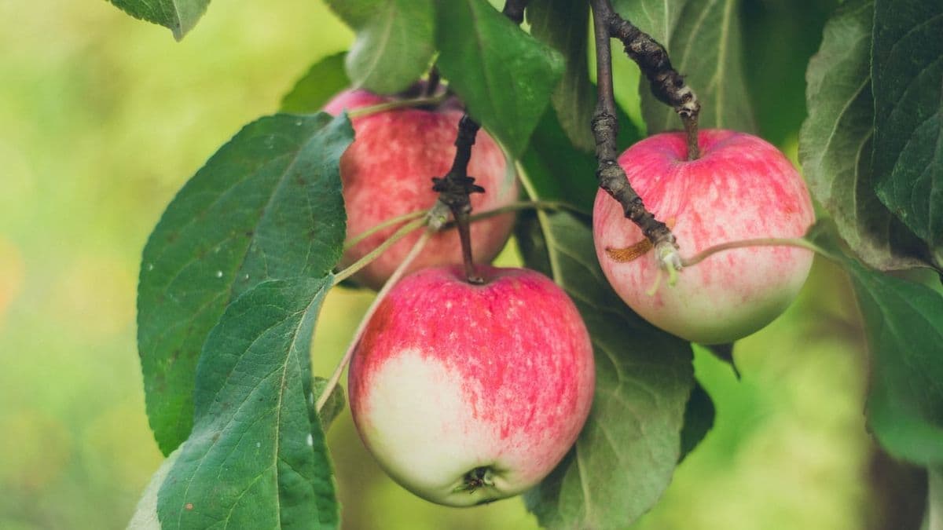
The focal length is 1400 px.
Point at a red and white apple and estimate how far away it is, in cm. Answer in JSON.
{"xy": [472, 383], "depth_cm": 36.1}
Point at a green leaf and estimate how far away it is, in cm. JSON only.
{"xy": [234, 246], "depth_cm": 39.3}
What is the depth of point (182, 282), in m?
0.40
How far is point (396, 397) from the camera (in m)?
0.36
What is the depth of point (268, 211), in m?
0.39
